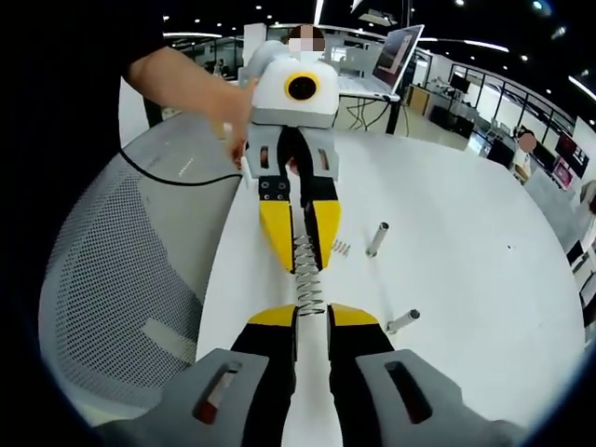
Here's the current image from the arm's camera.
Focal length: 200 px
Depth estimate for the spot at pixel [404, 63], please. 34.4 cm
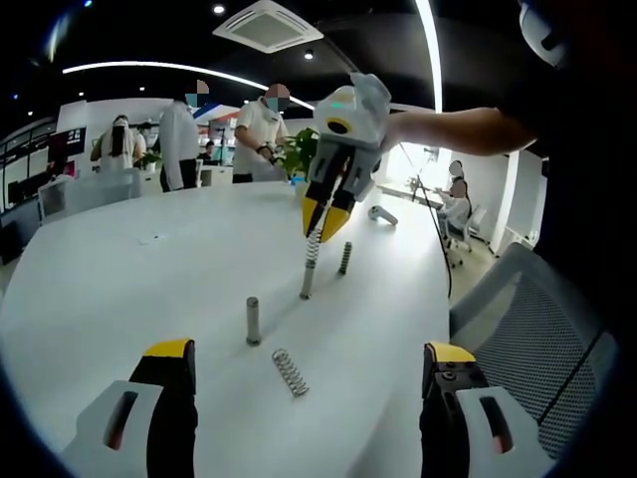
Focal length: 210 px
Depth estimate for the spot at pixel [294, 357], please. 19.6 cm
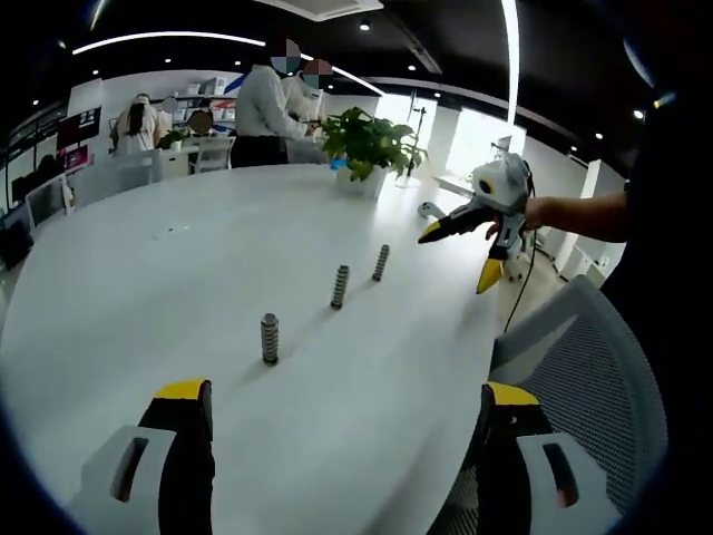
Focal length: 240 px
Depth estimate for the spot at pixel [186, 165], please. 190.6 cm
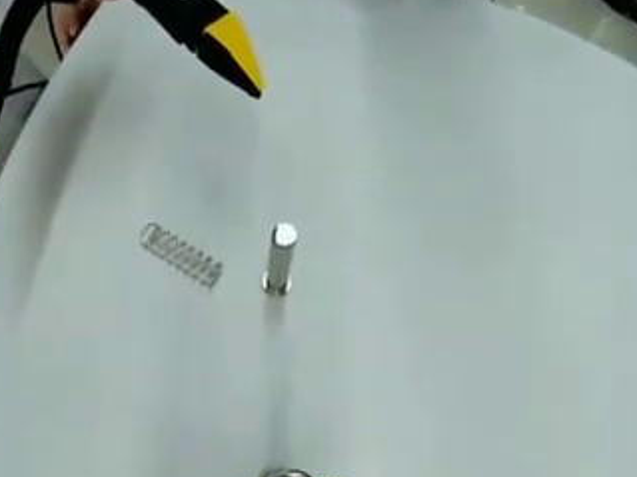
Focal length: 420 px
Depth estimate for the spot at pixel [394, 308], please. 24.4 cm
